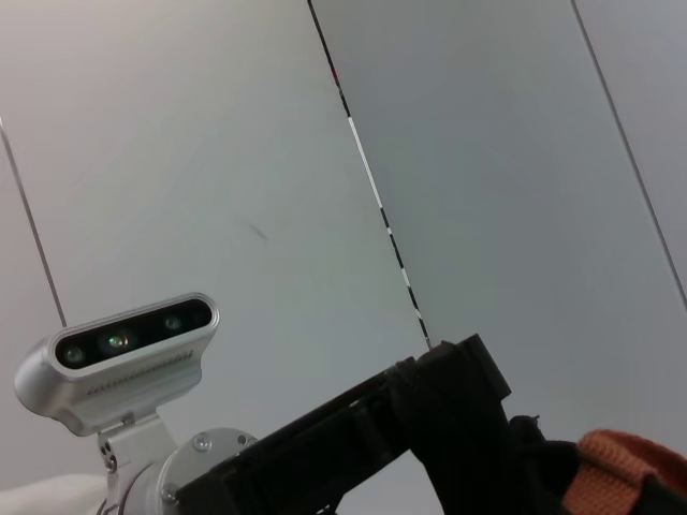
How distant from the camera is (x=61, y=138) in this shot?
759mm

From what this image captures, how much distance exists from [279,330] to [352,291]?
11.3 cm

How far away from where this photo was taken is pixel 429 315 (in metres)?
0.889

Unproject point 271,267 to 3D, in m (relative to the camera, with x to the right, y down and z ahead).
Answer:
(-0.102, 0.011, 0.831)

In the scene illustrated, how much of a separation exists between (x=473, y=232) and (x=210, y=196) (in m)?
0.327

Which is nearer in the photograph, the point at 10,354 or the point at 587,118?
the point at 587,118

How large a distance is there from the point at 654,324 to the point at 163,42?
0.643 m

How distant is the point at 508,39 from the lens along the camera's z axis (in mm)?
648

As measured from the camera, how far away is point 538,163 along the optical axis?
0.653 m

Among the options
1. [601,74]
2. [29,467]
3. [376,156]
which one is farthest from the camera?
[376,156]

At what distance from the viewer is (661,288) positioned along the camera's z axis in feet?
1.853

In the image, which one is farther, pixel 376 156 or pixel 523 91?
pixel 376 156

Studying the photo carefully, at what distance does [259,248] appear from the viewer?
0.828 m

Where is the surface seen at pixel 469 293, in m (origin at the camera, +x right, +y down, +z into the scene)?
(0.147, 0.043, 0.805)

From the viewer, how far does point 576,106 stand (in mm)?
594

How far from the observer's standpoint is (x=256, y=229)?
0.829 meters

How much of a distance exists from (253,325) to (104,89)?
33.5cm

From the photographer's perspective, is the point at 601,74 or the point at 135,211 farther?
the point at 135,211

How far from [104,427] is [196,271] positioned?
0.531 metres

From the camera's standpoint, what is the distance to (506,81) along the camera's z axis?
0.664 meters

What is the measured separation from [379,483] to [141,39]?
2.060ft

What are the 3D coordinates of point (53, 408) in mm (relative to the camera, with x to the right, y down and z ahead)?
(-120, 60, 264)

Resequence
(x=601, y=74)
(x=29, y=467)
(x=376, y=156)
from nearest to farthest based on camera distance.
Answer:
(x=601, y=74) → (x=29, y=467) → (x=376, y=156)
